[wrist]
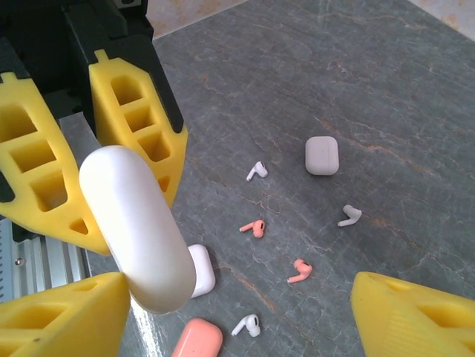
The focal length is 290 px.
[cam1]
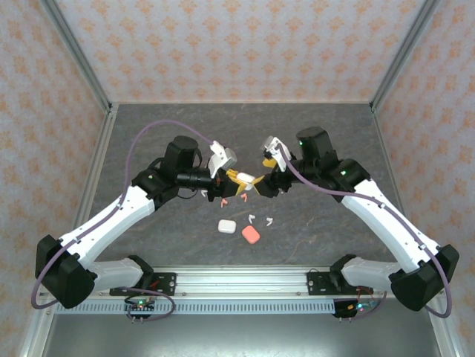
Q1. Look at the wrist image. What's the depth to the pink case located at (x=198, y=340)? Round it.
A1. About 31 centimeters

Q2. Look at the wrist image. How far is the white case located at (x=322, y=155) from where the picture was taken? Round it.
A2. About 40 centimeters

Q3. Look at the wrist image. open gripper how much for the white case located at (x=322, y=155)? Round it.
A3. About 4 centimeters

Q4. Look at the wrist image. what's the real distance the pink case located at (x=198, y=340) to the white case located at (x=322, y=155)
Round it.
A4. About 27 centimeters

